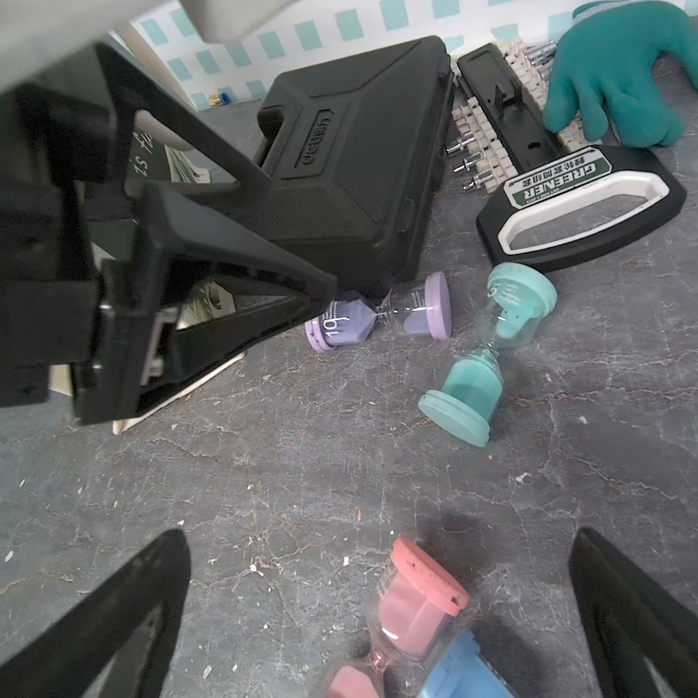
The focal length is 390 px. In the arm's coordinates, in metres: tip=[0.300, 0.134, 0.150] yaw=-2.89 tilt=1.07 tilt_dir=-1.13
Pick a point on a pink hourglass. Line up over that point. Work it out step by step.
Pink hourglass: pixel (412, 611)
Going straight down, the gripper lands at: (464, 586)
Error right in the image ≈ -0.024 m
Error up in the image ≈ -0.009 m
Image right, in the arm's axes = (cos(yaw), sin(yaw)) = (cos(-2.89), sin(-2.89)) = (-0.969, -0.249)
Image up, in the arm's axes = (-sin(yaw), cos(yaw)) = (0.249, -0.969)
Move = error right · image right + error up · image up = -0.024 · (-0.969, -0.249) + (-0.009) · (0.249, -0.969) = (0.021, 0.015) m
Target = tip + move = (0.300, 0.134) + (0.021, 0.015) = (0.321, 0.149) m
Distance to move = √(0.021² + 0.015²) = 0.026 m
Lined up before moving (within 0.02 m)? 0.026 ≥ 0.02, so no
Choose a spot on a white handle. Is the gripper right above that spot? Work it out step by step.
White handle: pixel (581, 206)
Going straight down, the gripper lands at: (464, 586)
Error right in the image ≈ 0.108 m
Error up in the image ≈ 0.218 m
Image right, in the arm's axes = (cos(yaw), sin(yaw)) = (cos(-2.89), sin(-2.89)) = (-0.969, -0.249)
Image up, in the arm's axes = (-sin(yaw), cos(yaw)) = (0.249, -0.969)
Move = error right · image right + error up · image up = 0.108 · (-0.969, -0.249) + 0.218 · (0.249, -0.969) = (-0.050, -0.238) m
Target = tip + move = (0.300, 0.134) + (-0.050, -0.238) = (0.250, -0.104) m
Distance to move = √((-0.050)² + (-0.238)²) = 0.243 m
Lined up (within 0.02 m)? 0.243 ≥ 0.02, so no
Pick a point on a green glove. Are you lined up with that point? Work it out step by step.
Green glove: pixel (624, 71)
Going straight down, the gripper lands at: (464, 586)
Error right in the image ≈ 0.166 m
Error up in the image ≈ 0.329 m
Image right, in the arm's axes = (cos(yaw), sin(yaw)) = (cos(-2.89), sin(-2.89)) = (-0.969, -0.249)
Image up, in the arm's axes = (-sin(yaw), cos(yaw)) = (0.249, -0.969)
Move = error right · image right + error up · image up = 0.166 · (-0.969, -0.249) + 0.329 · (0.249, -0.969) = (-0.079, -0.360) m
Target = tip + move = (0.300, 0.134) + (-0.079, -0.360) = (0.221, -0.226) m
Distance to move = √((-0.079)² + (-0.360)²) = 0.369 m
Lined up (within 0.02 m)? 0.369 ≥ 0.02, so no
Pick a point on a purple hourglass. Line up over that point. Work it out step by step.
Purple hourglass: pixel (382, 313)
Going straight down, the gripper lands at: (464, 586)
Error right in the image ≈ -0.048 m
Error up in the image ≈ 0.175 m
Image right, in the arm's axes = (cos(yaw), sin(yaw)) = (cos(-2.89), sin(-2.89)) = (-0.969, -0.249)
Image up, in the arm's axes = (-sin(yaw), cos(yaw)) = (0.249, -0.969)
Move = error right · image right + error up · image up = -0.048 · (-0.969, -0.249) + 0.175 · (0.249, -0.969) = (0.090, -0.158) m
Target = tip + move = (0.300, 0.134) + (0.090, -0.158) = (0.390, -0.024) m
Distance to move = √(0.090² + (-0.158)²) = 0.182 m
Lined up before moving (within 0.02 m)? 0.182 ≥ 0.02, so no
